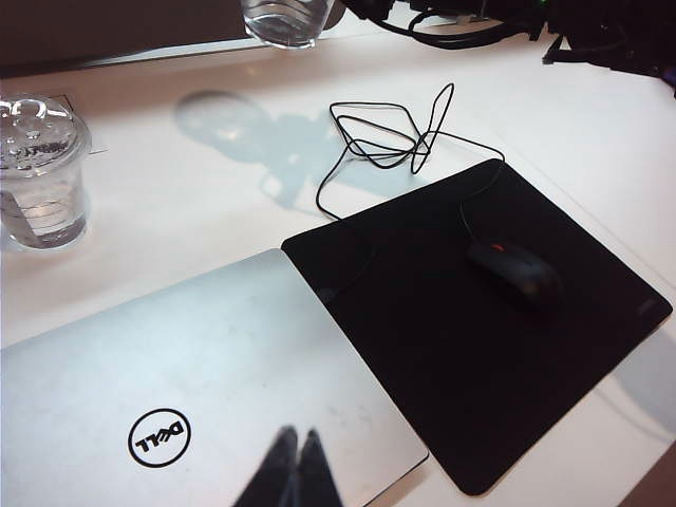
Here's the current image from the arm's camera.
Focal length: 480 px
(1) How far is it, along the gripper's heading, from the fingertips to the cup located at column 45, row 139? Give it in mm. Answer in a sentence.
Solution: In the gripper's forward direction, the gap from the tips to the cup located at column 45, row 139 measures 294 mm.
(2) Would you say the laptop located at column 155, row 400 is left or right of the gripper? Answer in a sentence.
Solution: To center on the laptop located at column 155, row 400, the arm must translate left.
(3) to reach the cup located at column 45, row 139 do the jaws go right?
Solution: No.
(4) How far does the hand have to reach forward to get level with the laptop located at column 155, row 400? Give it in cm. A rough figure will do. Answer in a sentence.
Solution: Measured along the approach axis, the fingertips are short of the laptop located at column 155, row 400 by 19 cm.
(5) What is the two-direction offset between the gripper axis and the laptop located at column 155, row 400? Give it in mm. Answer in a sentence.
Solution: Move the gripper 131 mm to the left and 182 mm down.
